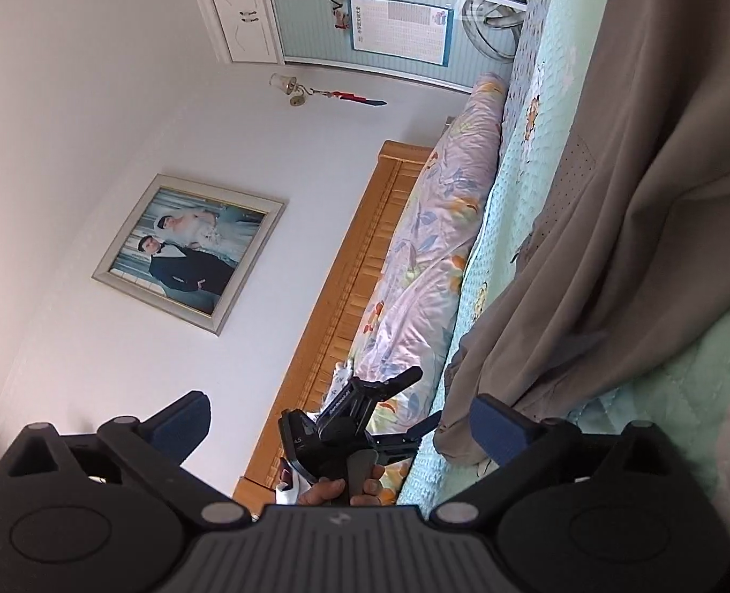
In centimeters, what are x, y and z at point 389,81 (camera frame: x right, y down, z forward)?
(17.3, -140.8, 235.3)

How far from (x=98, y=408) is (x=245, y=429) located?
0.77 meters

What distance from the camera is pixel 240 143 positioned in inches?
84.69

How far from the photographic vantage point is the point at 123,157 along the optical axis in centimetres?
203.5

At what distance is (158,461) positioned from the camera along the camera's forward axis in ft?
0.22

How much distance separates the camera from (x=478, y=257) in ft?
2.89

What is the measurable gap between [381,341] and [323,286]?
672 millimetres

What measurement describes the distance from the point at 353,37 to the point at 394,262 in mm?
1880

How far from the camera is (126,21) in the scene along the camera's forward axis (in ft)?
5.24

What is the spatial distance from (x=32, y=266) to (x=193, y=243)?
0.96 metres

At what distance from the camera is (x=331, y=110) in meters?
2.24

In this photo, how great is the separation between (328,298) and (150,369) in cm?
89.4

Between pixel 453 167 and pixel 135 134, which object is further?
pixel 135 134

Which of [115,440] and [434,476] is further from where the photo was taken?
[434,476]

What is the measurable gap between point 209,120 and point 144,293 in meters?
1.22

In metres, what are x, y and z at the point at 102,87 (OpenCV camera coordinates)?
(-1.466, -1.200, 1.668)

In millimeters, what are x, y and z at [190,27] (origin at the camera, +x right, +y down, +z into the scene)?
(-1180, -1887, 2117)

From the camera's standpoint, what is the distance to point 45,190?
1.54 metres

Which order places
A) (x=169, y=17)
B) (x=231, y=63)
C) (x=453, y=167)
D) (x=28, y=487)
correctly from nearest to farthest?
(x=28, y=487) → (x=453, y=167) → (x=169, y=17) → (x=231, y=63)

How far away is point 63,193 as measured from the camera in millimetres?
1676

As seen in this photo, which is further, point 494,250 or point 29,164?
point 29,164

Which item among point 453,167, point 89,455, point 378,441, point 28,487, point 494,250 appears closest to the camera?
point 28,487

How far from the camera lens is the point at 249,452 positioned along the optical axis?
1.48 meters
